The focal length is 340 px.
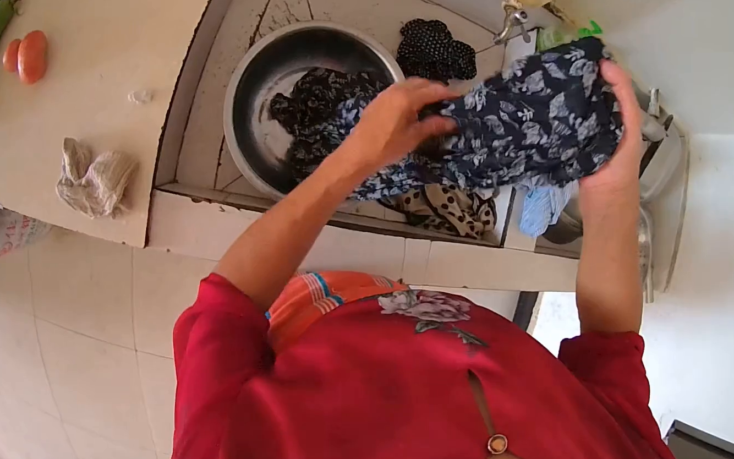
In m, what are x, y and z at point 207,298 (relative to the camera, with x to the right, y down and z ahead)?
(-0.147, 0.063, 0.279)

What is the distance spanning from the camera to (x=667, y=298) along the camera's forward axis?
0.896 metres

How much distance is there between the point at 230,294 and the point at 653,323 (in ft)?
4.496

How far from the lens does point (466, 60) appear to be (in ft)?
2.176

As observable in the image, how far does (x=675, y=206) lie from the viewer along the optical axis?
0.882 meters

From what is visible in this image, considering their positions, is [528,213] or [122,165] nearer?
[122,165]

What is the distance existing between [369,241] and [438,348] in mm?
389

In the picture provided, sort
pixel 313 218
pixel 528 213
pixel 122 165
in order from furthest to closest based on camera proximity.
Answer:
pixel 528 213 → pixel 122 165 → pixel 313 218

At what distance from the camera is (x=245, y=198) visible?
2.039 feet

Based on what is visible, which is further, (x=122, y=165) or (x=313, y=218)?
(x=122, y=165)

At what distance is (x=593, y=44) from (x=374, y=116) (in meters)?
0.221

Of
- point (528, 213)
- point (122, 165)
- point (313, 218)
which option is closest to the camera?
point (313, 218)

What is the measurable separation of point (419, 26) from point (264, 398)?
29.93 inches

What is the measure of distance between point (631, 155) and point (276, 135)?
603 mm

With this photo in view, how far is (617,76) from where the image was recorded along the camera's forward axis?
18.3cm

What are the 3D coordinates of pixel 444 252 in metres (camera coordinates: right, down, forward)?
(0.151, 0.046, 0.647)

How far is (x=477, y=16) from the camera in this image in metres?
0.702

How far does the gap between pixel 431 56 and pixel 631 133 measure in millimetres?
554

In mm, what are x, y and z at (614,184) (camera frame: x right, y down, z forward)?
(200, -35, 219)

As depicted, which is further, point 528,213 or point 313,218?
point 528,213

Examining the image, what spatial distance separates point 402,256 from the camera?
62.2 cm

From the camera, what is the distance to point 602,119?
0.628 feet

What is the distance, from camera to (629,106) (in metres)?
0.187
